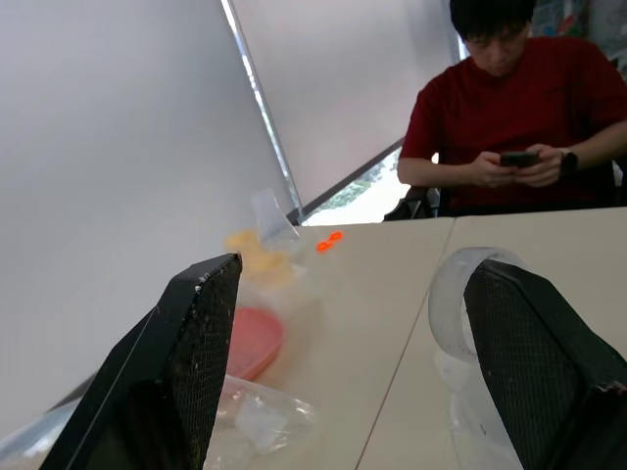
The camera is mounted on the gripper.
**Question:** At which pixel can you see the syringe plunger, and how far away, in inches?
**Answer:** no syringe plunger visible

**Question:** Where in the image can you see the phone?
**Answer:** (520, 158)

